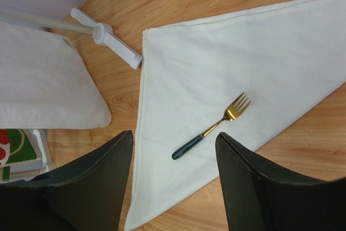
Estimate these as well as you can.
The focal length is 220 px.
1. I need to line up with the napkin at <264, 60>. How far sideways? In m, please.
right by 0.138 metres
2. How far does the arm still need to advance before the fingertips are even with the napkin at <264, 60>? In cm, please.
18.6 centimetres
